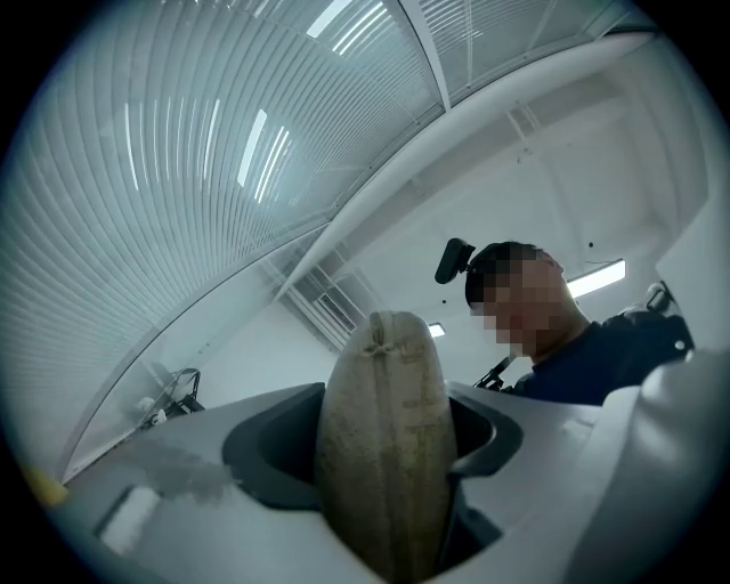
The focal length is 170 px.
camera-nearest of point column 363, row 242 and point column 426, row 203 ... point column 426, row 203
more distant: point column 396, row 221 or point column 266, row 342 ... point column 266, row 342
Euclidean distance point column 396, row 221 to point column 424, row 295 ... 1.25 meters
deeper of point column 435, row 288 and point column 414, row 215 ... point column 435, row 288
